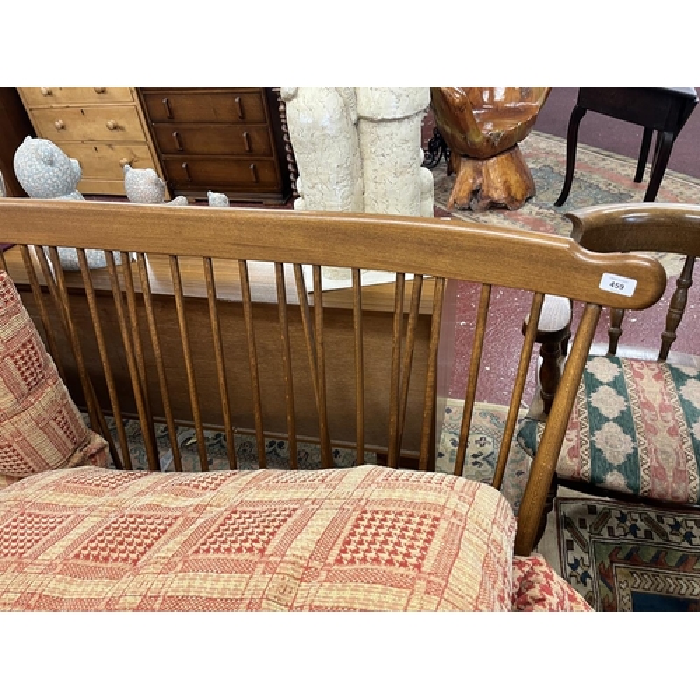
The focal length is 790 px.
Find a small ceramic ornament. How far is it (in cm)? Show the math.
Location: (147, 188)
Opposite edges: (123, 171), (184, 205)
Size in pixels = √((184 − 123)² + (205 − 171)²) = 70 px
Physical size ≈ 21.4 cm
Distance = focal length × physical size / size in pixels = 790 × 21.4 / 70 = 241.5 cm
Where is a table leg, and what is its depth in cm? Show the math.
Location: (570, 153)
Opposite edges: (559, 206), (577, 105)
Size in pixels = √((577 − 559)² + (206 − 105)²) = 103 px
Physical size ≈ 50.0 cm
Distance = focal length × physical size / size in pixels = 790 × 50.0 / 103 = 383.5 cm
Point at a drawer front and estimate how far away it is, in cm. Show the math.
Location: (205, 107)
Opposite edges: (146, 105), (263, 108)
Size in pixels = √((263 − 146)² + (108 − 105)²) = 117 px
Physical size ≈ 59.6 cm
Distance = focal length × physical size / size in pixels = 790 × 59.6 / 117 = 402.4 cm
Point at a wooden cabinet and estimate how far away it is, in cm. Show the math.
Location: (220, 142)
Opposite edges: (142, 102), (290, 179)
Size in pixels = √((290 − 142)² + (179 − 102)²) = 167 px
Physical size ≈ 87.6 cm
Distance = focal length × physical size / size in pixels = 790 × 87.6 / 167 = 414.4 cm
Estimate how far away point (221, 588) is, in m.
1.850
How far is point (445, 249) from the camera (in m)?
1.939
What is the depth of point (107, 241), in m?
2.072
